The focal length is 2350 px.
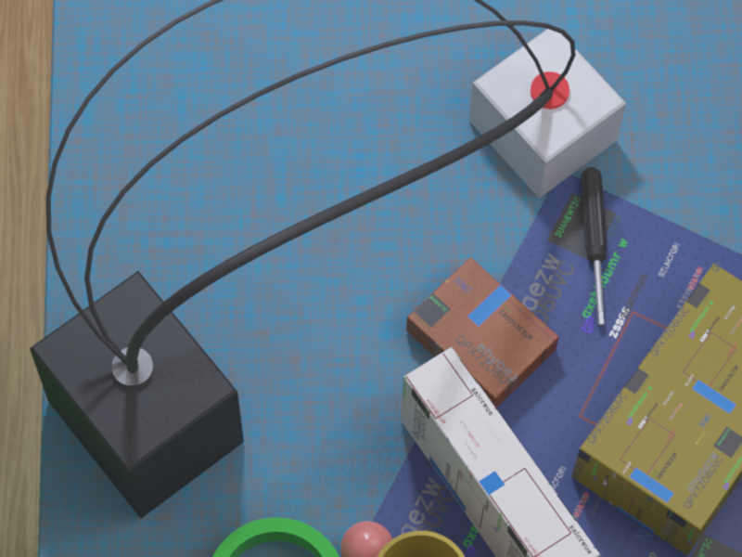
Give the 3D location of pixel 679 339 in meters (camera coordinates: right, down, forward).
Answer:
(0.216, 0.043, 1.644)

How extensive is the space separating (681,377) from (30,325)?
41.80 inches

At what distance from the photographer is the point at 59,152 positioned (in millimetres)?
1450

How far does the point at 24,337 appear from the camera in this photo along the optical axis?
2.516 meters

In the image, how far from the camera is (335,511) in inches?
65.54

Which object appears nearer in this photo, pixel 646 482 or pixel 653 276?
pixel 646 482

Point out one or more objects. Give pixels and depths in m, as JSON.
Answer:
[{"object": "box", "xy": [676, 421], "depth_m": 1.621}]

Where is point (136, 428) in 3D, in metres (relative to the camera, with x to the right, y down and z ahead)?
(-0.156, 0.100, 1.569)

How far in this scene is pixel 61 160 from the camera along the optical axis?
1767 mm

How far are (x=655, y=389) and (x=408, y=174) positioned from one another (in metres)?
0.258

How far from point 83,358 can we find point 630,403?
1.236 ft

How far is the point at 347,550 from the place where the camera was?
162.1 cm

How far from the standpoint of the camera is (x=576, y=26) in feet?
5.953

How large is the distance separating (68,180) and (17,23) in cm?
94.2

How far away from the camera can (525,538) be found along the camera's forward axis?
5.121 feet

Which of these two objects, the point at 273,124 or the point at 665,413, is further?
the point at 273,124

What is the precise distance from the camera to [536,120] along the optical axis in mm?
1710
